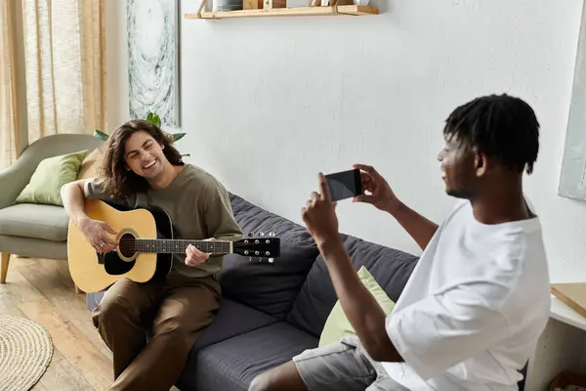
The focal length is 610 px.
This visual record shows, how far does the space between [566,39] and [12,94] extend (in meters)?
3.38

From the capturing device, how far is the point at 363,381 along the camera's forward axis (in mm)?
1563

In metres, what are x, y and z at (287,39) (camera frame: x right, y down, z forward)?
(-0.02, -0.70, 2.72)

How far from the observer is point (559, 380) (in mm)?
1645

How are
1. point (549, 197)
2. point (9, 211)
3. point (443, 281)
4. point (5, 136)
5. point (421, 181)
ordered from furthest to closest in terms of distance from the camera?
point (5, 136) → point (9, 211) → point (421, 181) → point (549, 197) → point (443, 281)

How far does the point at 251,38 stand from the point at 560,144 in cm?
162

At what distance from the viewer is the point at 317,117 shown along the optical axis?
2.61 metres

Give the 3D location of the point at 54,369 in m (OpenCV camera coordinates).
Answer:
(-1.00, 0.73, 2.56)

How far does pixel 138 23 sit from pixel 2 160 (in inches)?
50.0

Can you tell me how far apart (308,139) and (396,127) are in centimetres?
50

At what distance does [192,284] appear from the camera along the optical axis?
2283mm

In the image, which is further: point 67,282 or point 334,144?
point 67,282

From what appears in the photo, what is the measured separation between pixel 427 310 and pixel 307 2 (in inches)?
66.3

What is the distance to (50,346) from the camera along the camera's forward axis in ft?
8.98

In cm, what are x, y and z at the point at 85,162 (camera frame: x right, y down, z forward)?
(-122, -19, 357)

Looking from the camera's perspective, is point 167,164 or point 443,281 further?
point 167,164

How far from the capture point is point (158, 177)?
2328mm

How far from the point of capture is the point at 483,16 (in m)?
1.96

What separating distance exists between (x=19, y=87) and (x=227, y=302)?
2.40 m

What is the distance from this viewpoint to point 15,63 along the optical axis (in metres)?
3.87

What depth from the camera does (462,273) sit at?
3.82ft

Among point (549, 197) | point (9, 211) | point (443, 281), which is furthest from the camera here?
point (9, 211)

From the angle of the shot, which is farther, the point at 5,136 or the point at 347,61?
the point at 5,136
